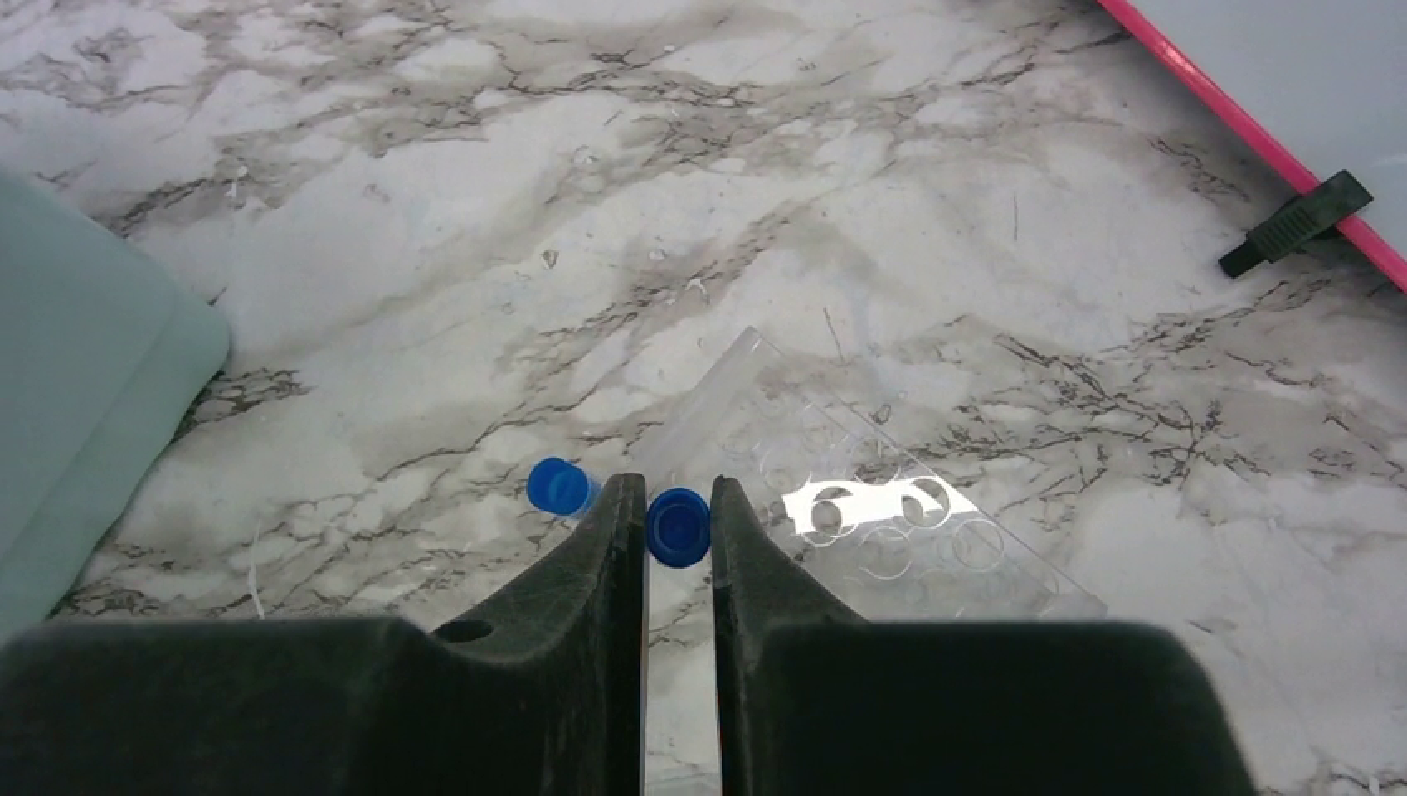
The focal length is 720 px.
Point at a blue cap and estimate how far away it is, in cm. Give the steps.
Position in the image: (676, 518)
Edge pixels: (678, 488), (678, 567)
Apparent size = 567 - 488 = 79 px
True size: about 1.5 cm
Depth = focal length * true size / apparent size = 720 * 1.5 / 79 = 13.7 cm
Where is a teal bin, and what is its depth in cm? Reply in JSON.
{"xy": [115, 344], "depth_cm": 21.8}
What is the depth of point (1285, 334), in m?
0.25
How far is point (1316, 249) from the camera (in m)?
0.26
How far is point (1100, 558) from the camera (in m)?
0.24
